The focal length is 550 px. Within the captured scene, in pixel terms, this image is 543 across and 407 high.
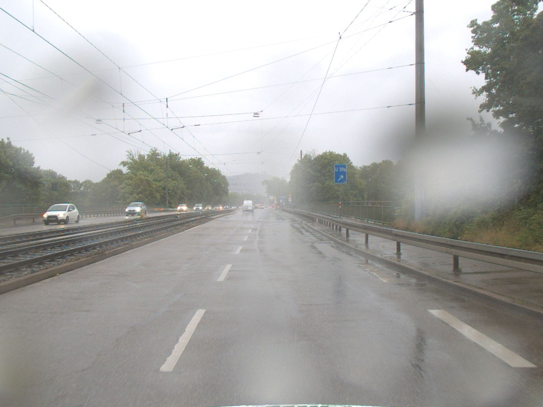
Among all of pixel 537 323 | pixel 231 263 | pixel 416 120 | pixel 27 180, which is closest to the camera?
pixel 537 323

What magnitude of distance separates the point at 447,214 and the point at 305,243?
25.7 feet

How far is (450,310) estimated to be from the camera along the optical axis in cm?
799

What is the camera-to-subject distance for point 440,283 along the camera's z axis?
425 inches

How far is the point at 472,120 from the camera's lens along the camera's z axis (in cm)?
2513

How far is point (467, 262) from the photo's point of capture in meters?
12.9

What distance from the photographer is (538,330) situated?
6744 millimetres

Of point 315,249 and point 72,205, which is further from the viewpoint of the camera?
point 72,205

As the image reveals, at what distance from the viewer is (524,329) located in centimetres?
676

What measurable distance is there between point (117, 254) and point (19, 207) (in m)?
45.0

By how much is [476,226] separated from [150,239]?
1179 cm

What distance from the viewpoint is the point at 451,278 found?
10864mm

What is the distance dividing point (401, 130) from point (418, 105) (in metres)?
1.38

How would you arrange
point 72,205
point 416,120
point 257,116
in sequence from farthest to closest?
1. point 257,116
2. point 72,205
3. point 416,120

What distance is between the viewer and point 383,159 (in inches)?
1072

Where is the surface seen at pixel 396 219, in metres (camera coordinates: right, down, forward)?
(6.88, 0.84, 30.37)

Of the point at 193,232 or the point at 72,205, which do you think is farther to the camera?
the point at 72,205

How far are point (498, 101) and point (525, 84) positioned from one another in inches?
348

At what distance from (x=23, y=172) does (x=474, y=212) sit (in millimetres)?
46280

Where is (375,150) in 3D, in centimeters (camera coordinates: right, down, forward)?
(520, -253, 2736)

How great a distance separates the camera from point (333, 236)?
23837 mm

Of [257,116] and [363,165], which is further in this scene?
[257,116]

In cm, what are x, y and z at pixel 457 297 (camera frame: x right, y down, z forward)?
(308, 148, 910)
